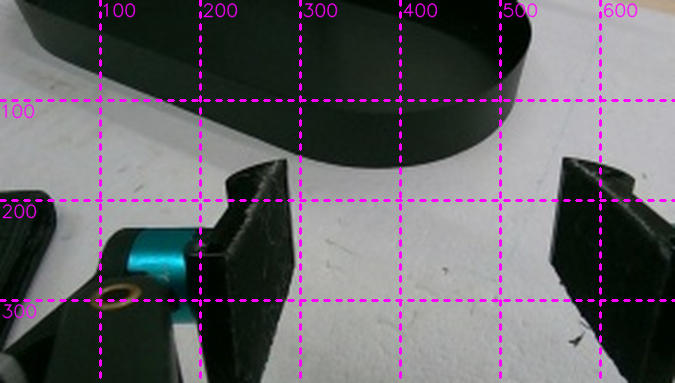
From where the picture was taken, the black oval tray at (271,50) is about 0.290 metres away.
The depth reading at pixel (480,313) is 0.168 metres.
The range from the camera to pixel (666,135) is 0.231 metres.
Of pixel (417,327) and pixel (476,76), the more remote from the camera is pixel (476,76).
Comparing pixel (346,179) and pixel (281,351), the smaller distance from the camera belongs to pixel (281,351).
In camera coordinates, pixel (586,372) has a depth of 0.152 metres.
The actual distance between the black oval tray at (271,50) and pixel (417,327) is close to 0.185 metres.
